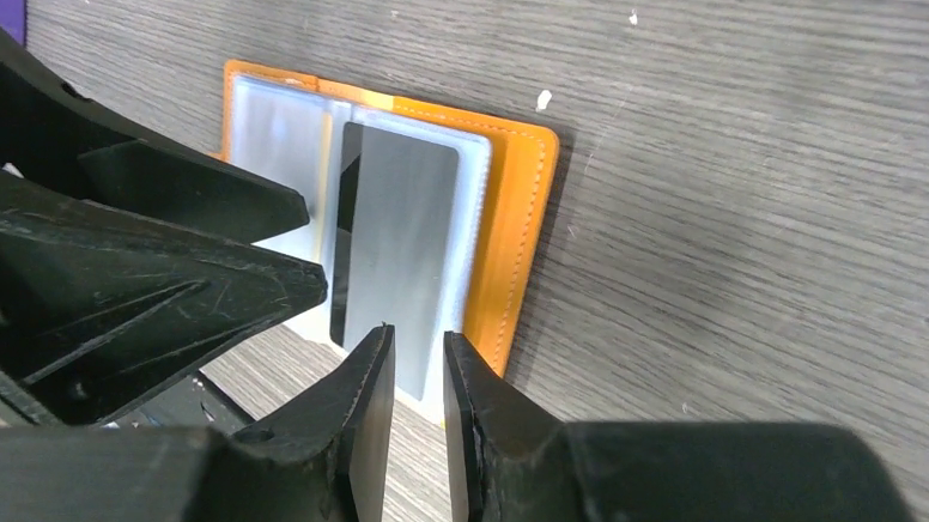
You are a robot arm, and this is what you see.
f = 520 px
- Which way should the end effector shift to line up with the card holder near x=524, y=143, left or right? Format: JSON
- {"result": "right"}
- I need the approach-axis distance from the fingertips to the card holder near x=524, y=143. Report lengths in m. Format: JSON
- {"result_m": 0.041}
